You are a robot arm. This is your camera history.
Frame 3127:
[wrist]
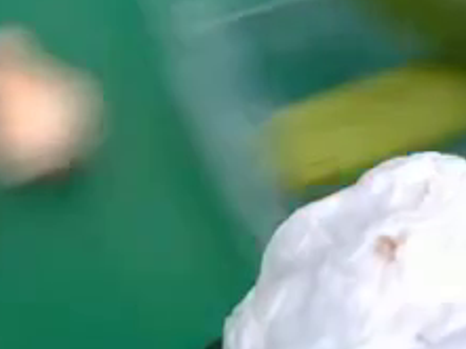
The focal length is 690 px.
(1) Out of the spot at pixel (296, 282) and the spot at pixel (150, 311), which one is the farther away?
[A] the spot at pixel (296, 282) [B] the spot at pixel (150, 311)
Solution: B
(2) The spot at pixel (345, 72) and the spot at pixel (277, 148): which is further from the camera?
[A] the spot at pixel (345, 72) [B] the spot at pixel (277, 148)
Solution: A
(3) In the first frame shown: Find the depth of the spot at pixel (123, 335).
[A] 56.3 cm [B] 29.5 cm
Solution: B
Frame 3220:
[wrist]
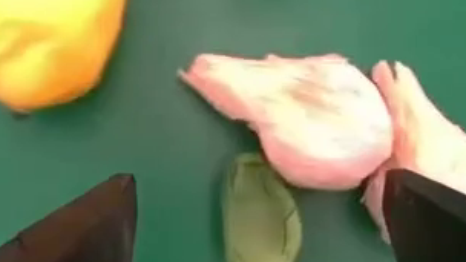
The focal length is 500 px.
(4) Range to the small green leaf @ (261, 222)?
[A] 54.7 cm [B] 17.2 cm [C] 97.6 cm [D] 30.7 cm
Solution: B
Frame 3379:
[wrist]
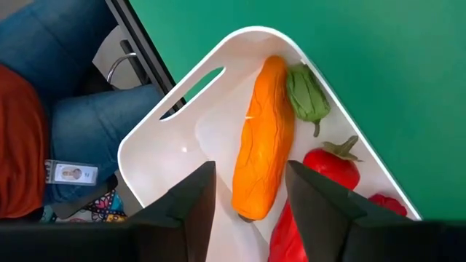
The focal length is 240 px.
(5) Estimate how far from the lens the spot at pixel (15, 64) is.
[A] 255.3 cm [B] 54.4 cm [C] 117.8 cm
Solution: B
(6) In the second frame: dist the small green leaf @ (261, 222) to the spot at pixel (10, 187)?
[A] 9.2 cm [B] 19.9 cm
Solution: A
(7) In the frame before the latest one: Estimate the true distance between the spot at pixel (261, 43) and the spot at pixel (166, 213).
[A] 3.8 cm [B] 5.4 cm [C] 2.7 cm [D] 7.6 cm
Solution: D
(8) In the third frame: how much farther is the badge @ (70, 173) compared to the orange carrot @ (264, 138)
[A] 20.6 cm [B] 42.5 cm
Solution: B
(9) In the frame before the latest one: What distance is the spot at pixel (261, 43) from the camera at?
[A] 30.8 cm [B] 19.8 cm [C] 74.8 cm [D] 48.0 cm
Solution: B
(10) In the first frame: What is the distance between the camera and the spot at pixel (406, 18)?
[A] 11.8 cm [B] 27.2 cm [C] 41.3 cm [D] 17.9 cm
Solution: B
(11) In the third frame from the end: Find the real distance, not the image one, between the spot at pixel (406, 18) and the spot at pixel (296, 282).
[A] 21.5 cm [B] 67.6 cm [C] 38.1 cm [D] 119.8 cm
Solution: A
